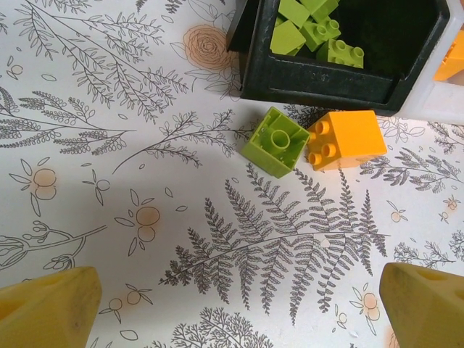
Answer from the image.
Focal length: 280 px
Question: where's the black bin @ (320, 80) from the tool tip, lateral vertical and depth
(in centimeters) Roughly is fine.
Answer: right 5, up 5 and forward 12

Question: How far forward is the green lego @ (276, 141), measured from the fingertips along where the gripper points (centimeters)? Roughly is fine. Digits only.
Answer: 11

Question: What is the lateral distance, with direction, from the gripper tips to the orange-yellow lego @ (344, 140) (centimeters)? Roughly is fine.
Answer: right 7

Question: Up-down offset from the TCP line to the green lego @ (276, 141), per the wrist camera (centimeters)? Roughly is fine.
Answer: up 1

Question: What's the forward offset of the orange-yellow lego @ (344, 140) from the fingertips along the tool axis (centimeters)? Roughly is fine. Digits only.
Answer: 10

